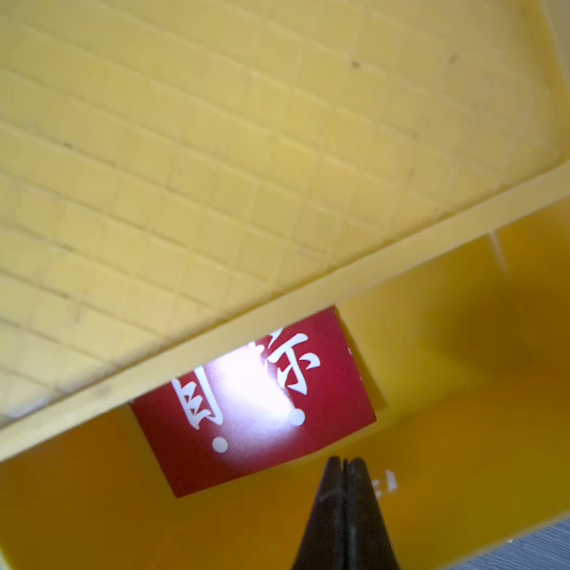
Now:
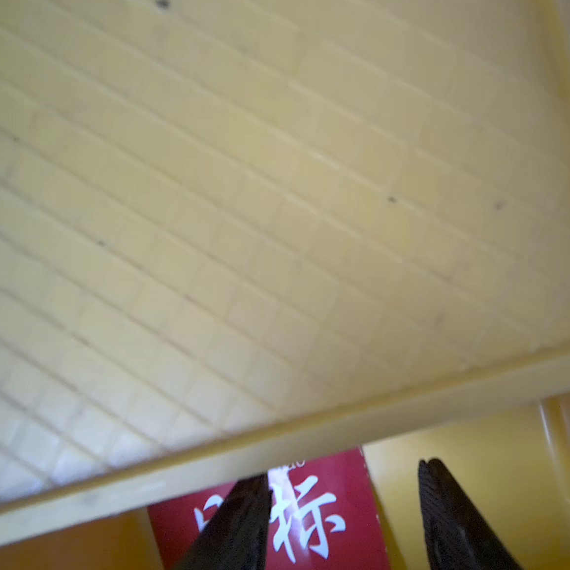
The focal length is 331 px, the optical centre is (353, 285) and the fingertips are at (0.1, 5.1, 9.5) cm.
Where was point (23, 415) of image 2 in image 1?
[17, 331]
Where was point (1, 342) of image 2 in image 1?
out of view
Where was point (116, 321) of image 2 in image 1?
[98, 222]
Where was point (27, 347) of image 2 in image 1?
[7, 263]
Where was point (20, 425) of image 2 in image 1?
[15, 341]
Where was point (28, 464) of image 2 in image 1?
[32, 377]
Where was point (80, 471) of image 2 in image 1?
[87, 375]
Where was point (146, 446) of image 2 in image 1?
[149, 339]
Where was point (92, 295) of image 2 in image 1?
[67, 199]
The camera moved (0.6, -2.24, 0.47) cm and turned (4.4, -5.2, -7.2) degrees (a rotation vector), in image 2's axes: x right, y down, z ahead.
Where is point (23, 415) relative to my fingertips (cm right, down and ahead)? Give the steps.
In image 1: (17, 331)
Lens distortion: small
Corrected for the turn = (17, 331) rotated by (-4.4, 5.2, 7.2) degrees = (66, 314)
Disparity in y = 314 - 415 = -101 px
Pixels from centre = 314 - 285 = 29 px
Depth = (focal length · move down - pixels from centre · move ahead) / disparity = (331 · (-2.24) - 29 · 0.47) / (-101) = (-741.44 - 13.63) / (-101) = -755.07 / (-101) = 7.5 cm
Right of the camera ≈ -7.5 cm
Down from the camera ≈ 2.7 cm
Offset = (right, down, depth) - fingertips = (-7.5, 2.7, 7.5) - (0.1, 5.1, 9.5) = (-7.6, -2.4, -2.0) cm
Would the fingertips close on that exact spot? no
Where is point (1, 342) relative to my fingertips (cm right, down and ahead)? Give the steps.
In image 1: out of view, so can't triangulate
Estimated depth ≈ 7.8 cm
Right of the camera = (x - centre x) · depth / focal length = (1 - 353) · 7.8 / 331 = -8.3 cm
Down from the camera = (y - centre y) · depth / focal length = (342 - 285) · 7.8 / 331 = 1.3 cm
Offset = (right, down, depth) - fingertips = (-8.3, 1.3, 7.8) - (0.1, 5.1, 9.5) = (-8.4, -3.8, -1.7) cm
Would the fingertips close on that exact spot? no
